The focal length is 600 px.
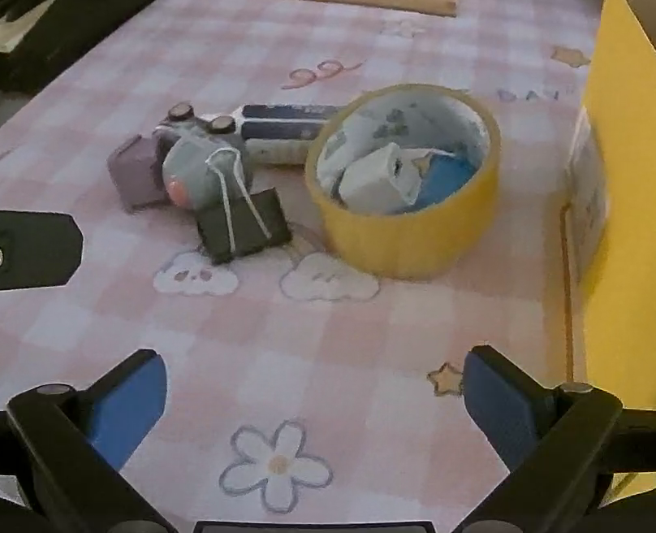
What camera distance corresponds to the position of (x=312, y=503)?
204 millimetres

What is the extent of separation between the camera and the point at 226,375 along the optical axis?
24.1 centimetres

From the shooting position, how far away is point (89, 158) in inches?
13.52

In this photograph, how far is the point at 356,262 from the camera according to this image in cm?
27.6

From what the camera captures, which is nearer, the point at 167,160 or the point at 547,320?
the point at 547,320

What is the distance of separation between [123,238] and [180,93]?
0.472ft

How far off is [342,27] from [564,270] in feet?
0.95

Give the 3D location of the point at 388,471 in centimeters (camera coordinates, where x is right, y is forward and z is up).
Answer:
(2.2, 21.2, -7.5)

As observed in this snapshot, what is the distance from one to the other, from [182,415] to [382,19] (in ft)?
1.24

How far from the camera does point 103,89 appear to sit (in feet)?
1.32

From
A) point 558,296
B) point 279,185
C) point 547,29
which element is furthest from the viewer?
point 547,29

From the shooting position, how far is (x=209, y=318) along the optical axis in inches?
10.27

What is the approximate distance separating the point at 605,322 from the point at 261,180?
193mm

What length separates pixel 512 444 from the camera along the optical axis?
0.351 feet

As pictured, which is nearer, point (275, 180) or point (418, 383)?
point (418, 383)

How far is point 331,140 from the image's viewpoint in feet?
0.91

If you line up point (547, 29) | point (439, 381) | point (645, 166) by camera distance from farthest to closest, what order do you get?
point (547, 29) > point (439, 381) > point (645, 166)

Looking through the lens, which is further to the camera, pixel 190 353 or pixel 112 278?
pixel 112 278

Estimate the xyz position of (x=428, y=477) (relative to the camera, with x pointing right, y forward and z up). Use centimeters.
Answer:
(3.6, 21.0, -7.7)

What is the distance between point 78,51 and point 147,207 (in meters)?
0.23

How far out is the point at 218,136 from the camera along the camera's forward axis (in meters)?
0.28

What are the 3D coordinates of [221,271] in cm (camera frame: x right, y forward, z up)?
(-5.0, 28.0, -0.3)

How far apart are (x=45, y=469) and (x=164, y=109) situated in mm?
347
